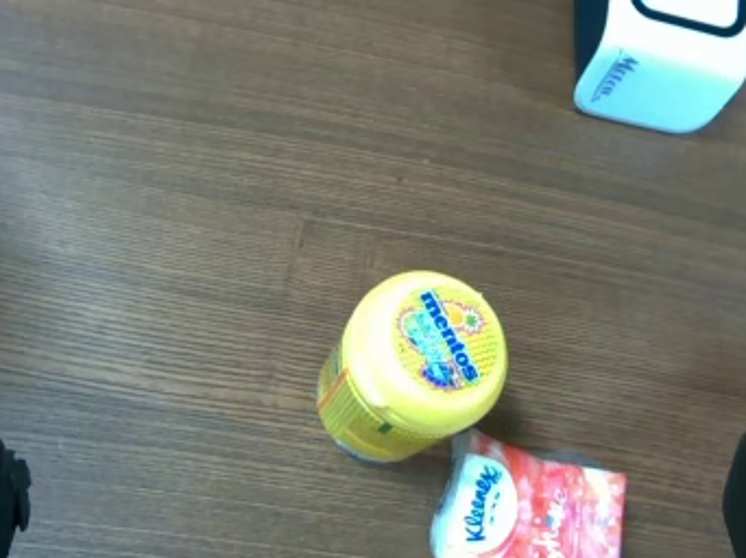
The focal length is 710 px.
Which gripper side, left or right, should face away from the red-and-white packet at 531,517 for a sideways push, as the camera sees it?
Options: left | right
left
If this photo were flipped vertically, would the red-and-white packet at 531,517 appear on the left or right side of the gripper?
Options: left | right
right
